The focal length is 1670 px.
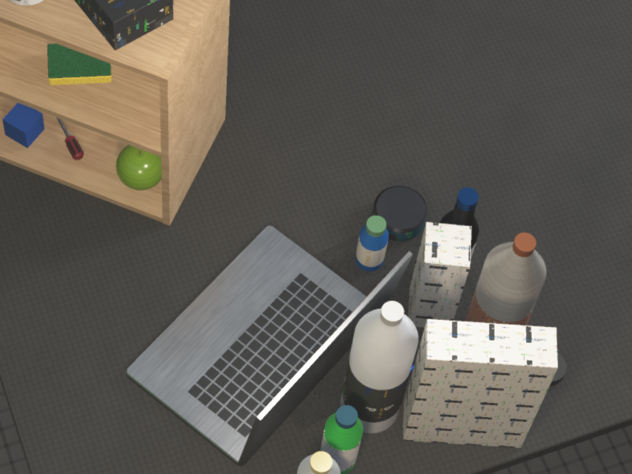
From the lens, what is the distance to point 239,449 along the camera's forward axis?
2.416m

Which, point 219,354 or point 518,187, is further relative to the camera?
point 518,187

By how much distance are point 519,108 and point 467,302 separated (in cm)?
37.9

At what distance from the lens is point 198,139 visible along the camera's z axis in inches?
101.41

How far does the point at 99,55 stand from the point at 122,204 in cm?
38.6

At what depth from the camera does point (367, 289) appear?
8.440ft

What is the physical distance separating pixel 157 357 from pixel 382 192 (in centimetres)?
44.5

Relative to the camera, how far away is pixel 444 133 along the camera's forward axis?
8.939 ft

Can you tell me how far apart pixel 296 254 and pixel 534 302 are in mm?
407

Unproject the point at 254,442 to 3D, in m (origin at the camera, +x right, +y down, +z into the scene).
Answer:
(-0.085, 0.286, 2.328)

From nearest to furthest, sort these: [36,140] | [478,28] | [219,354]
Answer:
[219,354], [36,140], [478,28]

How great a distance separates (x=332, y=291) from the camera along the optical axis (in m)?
2.553

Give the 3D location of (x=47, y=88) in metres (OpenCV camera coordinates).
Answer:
(-0.397, -0.220, 2.470)

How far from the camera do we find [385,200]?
261.3 cm

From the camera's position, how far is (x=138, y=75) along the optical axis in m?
2.492

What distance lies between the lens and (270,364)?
2.485 metres

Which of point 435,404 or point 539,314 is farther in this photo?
point 539,314

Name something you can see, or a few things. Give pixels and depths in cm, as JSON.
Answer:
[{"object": "box", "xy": [439, 272], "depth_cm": 239.3}]
